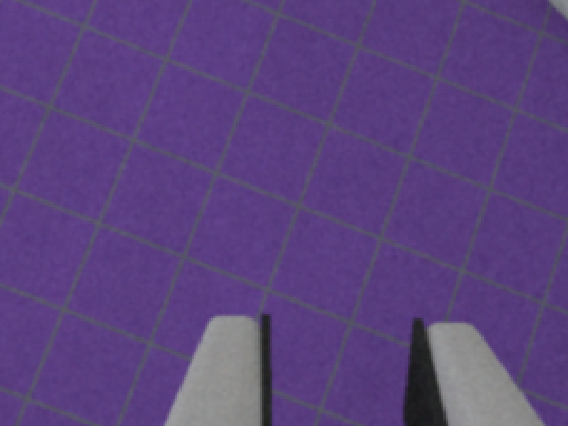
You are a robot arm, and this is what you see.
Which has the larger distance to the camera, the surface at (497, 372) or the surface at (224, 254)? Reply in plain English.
Between the surface at (497, 372) and the surface at (224, 254), the more distant from the lens is the surface at (224, 254).
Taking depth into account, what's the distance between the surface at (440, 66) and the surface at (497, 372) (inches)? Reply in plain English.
A straight line from the surface at (440, 66) to the surface at (497, 372) would be 6.5 inches long.
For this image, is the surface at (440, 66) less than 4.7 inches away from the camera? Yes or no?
no
